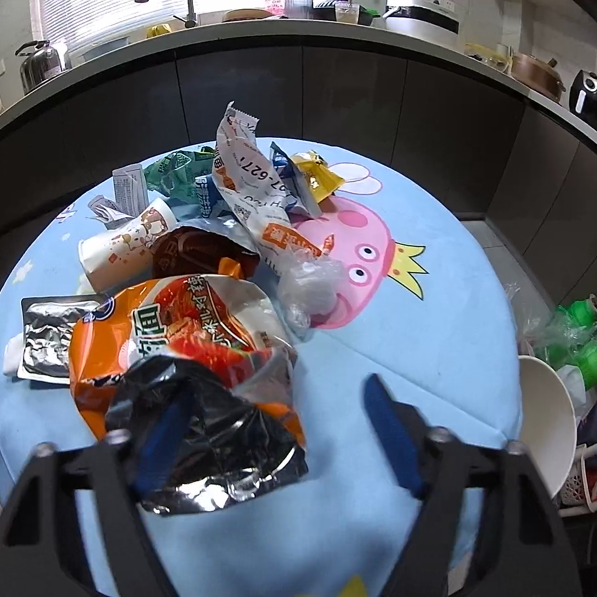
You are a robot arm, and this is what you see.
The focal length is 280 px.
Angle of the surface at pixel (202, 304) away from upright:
39°
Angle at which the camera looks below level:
53°
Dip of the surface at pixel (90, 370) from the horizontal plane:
26°
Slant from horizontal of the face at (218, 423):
66°
